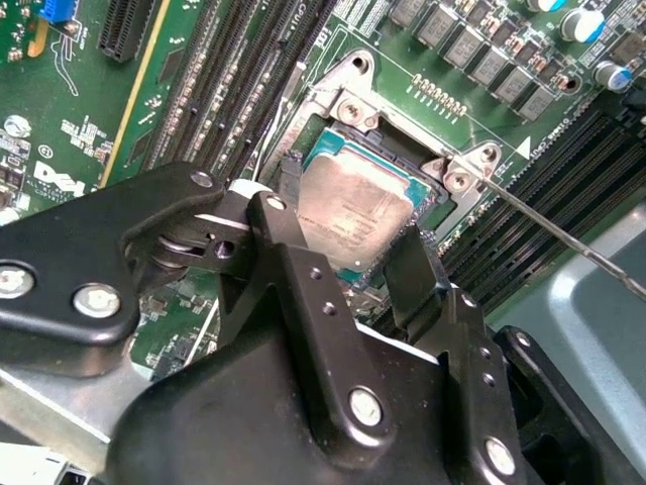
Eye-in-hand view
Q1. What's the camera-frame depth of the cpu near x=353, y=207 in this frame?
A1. 145 mm

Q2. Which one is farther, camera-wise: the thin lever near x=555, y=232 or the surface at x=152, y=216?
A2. the thin lever near x=555, y=232

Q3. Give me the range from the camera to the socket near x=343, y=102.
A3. 128 mm

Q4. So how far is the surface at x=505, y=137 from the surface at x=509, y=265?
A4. 56 mm

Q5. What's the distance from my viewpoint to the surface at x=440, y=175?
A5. 146 mm

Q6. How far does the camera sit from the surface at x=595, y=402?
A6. 135 mm

